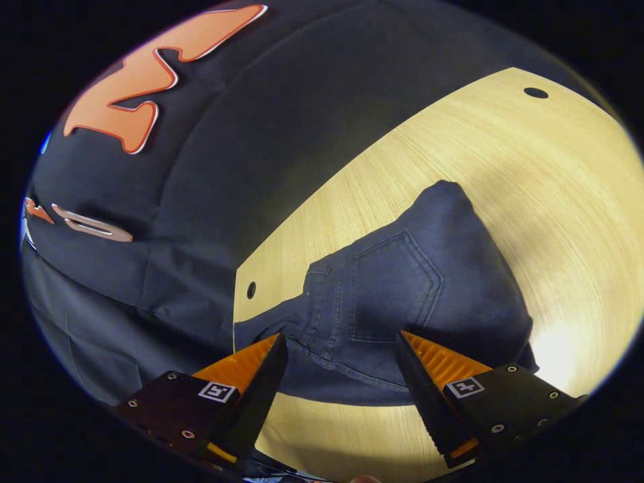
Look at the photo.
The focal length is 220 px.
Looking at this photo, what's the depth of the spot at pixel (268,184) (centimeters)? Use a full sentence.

In camera coordinates, the spot at pixel (268,184) has a depth of 42.9 centimeters.

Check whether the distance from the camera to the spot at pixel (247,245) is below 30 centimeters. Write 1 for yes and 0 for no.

0

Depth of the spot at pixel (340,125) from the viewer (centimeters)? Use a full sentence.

From where the picture was taken, the spot at pixel (340,125) is about 34.1 centimeters away.

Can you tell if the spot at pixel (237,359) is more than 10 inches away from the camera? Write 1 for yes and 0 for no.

0

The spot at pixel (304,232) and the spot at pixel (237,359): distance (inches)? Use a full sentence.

Measured point to point, the spot at pixel (304,232) and the spot at pixel (237,359) are 15.4 inches apart.

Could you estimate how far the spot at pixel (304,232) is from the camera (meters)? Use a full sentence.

The spot at pixel (304,232) sits 0.479 meters from the camera.

